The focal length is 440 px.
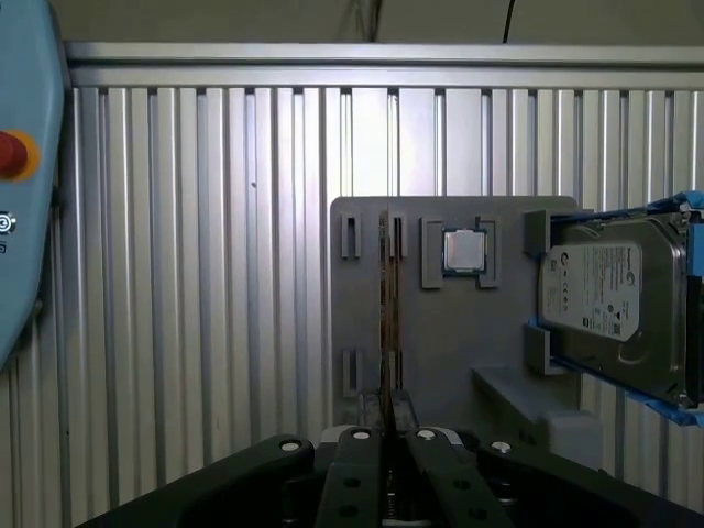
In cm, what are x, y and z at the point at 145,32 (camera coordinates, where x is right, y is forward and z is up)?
(-17.4, 36.2, 19.9)

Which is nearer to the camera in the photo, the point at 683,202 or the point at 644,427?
the point at 683,202

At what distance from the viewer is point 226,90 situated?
0.358m

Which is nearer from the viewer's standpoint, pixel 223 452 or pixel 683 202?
pixel 683 202

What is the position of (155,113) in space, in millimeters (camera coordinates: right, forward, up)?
(-163, 357, 128)

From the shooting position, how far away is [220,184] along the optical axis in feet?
1.170

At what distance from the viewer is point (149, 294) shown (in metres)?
0.358

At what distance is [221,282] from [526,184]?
0.267 m

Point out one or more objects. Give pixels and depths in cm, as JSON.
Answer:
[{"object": "red button", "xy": [12, 154], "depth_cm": 30.2}, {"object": "ram", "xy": [385, 309], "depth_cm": 35.5}, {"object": "fixture", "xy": [363, 319], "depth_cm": 35.8}]

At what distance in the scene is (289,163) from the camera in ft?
1.175

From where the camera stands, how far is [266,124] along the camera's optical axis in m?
0.357

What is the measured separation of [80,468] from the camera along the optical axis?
361mm

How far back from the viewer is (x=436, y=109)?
0.362m

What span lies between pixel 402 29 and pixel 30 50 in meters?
0.287

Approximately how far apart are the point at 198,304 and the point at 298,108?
0.182 metres

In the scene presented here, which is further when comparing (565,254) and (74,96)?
(74,96)

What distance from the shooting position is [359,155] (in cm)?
35.9

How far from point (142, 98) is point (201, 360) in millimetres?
221
